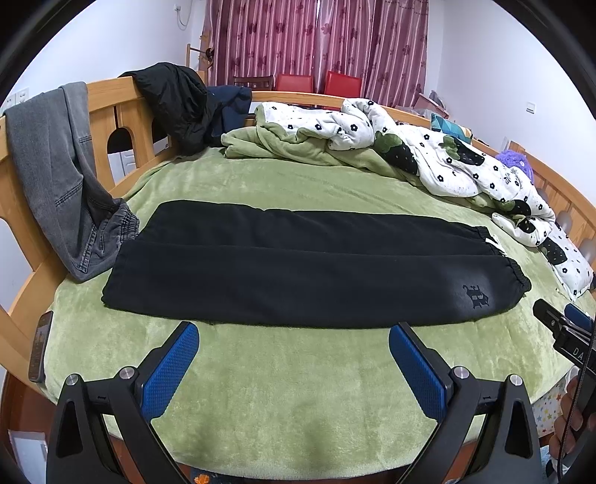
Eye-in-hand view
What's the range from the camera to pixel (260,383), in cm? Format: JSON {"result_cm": 24.4}
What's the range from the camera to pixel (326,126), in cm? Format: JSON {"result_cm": 70.8}
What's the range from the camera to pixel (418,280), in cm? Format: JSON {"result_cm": 36.1}
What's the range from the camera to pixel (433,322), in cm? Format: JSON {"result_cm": 31.8}
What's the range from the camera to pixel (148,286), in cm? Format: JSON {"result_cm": 31.4}
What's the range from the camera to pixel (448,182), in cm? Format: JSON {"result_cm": 67.2}
